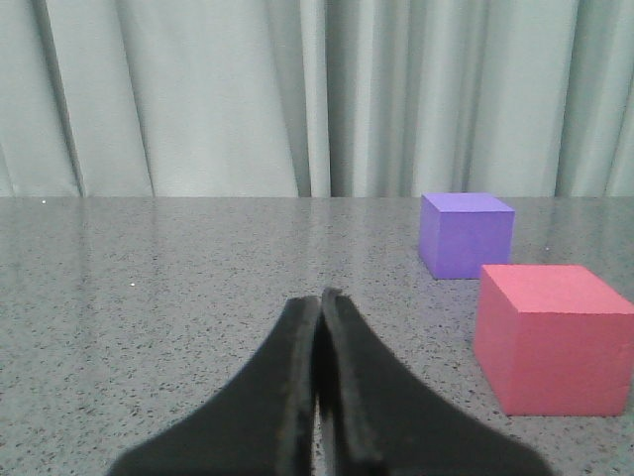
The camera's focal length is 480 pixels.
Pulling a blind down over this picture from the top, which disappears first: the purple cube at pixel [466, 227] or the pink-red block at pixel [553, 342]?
the purple cube

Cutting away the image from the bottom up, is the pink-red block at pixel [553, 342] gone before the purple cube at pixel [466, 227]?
yes

